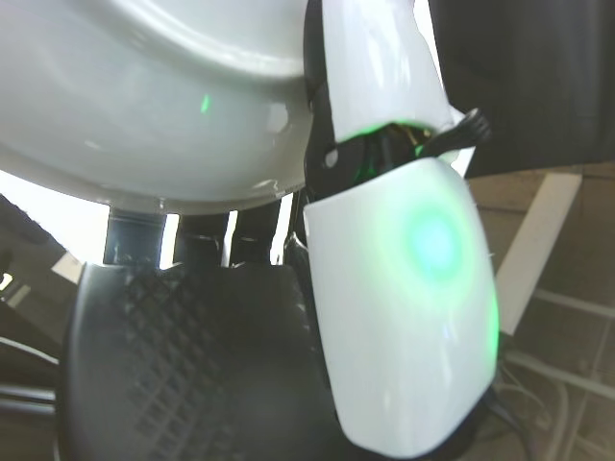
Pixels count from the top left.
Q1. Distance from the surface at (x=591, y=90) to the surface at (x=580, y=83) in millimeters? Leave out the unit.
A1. 36

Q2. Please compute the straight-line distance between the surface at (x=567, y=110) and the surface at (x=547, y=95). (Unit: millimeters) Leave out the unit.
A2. 72

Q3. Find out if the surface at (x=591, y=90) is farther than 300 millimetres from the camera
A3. yep

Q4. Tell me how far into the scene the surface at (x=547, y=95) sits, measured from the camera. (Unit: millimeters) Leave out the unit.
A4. 734

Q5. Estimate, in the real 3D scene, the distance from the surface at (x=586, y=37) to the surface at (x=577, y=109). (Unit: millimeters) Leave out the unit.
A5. 175

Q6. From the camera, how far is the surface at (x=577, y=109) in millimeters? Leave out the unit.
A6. 746

